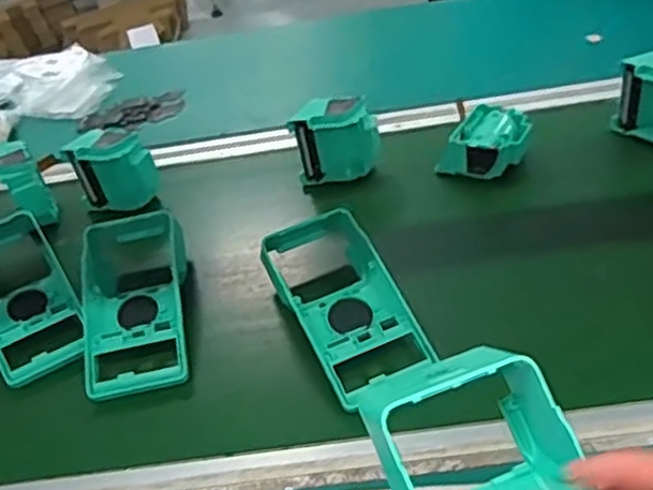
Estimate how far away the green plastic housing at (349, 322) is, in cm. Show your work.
Edge pixels: (294, 224), (385, 378)
True size ~ 14.1 cm
Size in pixels = sqrt((385 - 294)**2 + (378 - 224)**2) = 179 px
Focal length ~ 730 px
Distance = focal length * true size / size in pixels = 730 * 14.1 / 179 = 57.5 cm
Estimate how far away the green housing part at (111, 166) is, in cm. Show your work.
Edge pixels: (65, 159), (154, 159)
True size ~ 9.1 cm
Size in pixels = 154 - 65 = 89 px
Distance = focal length * true size / size in pixels = 730 * 9.1 / 89 = 74.6 cm
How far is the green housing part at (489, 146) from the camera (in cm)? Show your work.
Edge pixels: (446, 143), (528, 143)
True size ~ 8.1 cm
Size in pixels = 528 - 446 = 82 px
Distance = focal length * true size / size in pixels = 730 * 8.1 / 82 = 72.1 cm
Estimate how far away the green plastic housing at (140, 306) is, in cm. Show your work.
Edge pixels: (132, 215), (138, 394)
True size ~ 15.3 cm
Size in pixels = sqrt((138 - 132)**2 + (394 - 215)**2) = 179 px
Distance = focal length * true size / size in pixels = 730 * 15.3 / 179 = 62.4 cm
